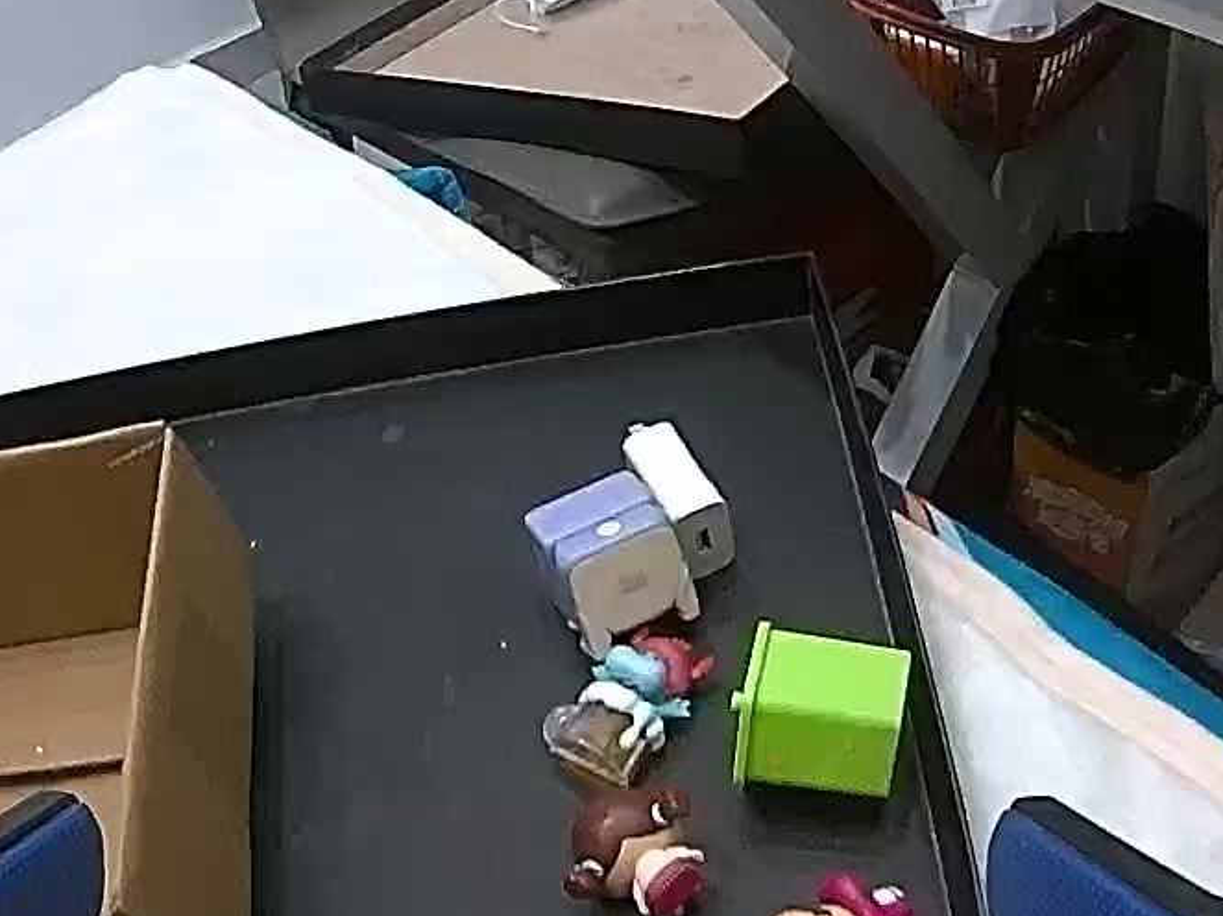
[request] Is the green cube at pixel (x=824, y=711) to the left or right of the black tray at pixel (x=427, y=418) in the image?
A: left
B: right
[reply] B
[request] Ignoring horizontal offset, is the black tray at pixel (x=427, y=418) down or up from the blue figurine at pixel (x=629, y=695) in the frame?
A: up
B: down
[reply] A
[request] Is the green cube at pixel (x=824, y=711) too wide to fit in the gripper, which opens to 3 cm?
A: Yes
B: No
[reply] A
[request] camera-relative depth of the brown figurine at pixel (x=634, y=846) versus the black tray at pixel (x=427, y=418): farther or closer?
A: farther
B: closer
[reply] B
[request] In the photo, compared with the white charger, is the green cube at pixel (x=824, y=711) down or up?
A: up
B: down
[reply] B
